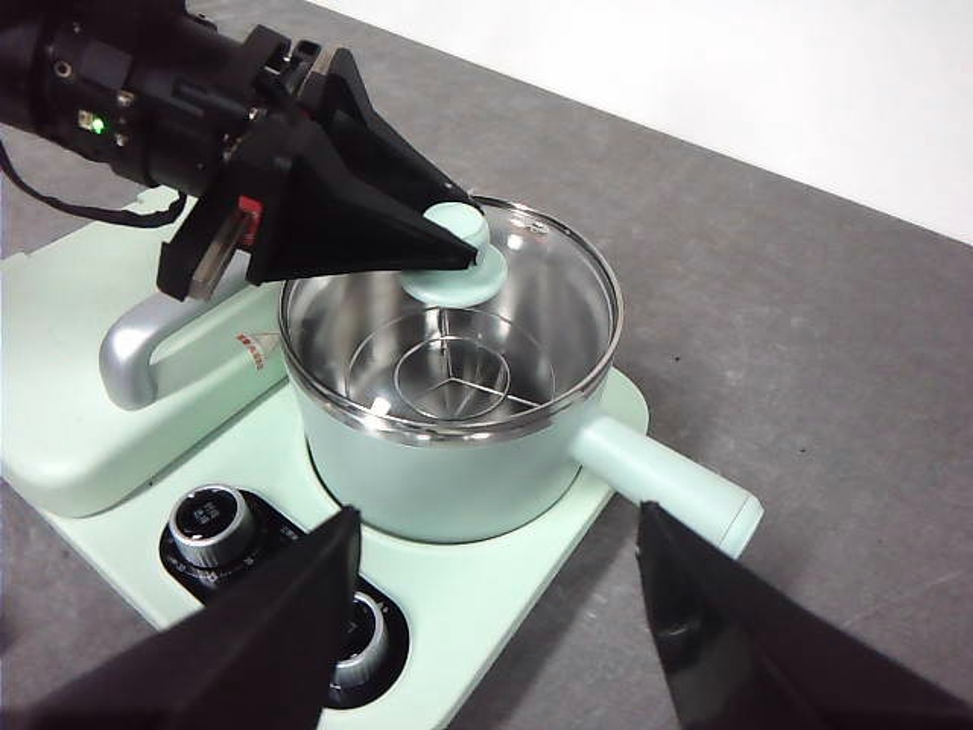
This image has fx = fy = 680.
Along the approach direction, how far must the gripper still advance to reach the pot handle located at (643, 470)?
6 in

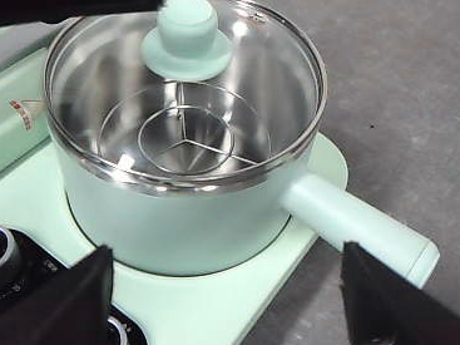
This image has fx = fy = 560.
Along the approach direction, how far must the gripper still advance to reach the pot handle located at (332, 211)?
6 in

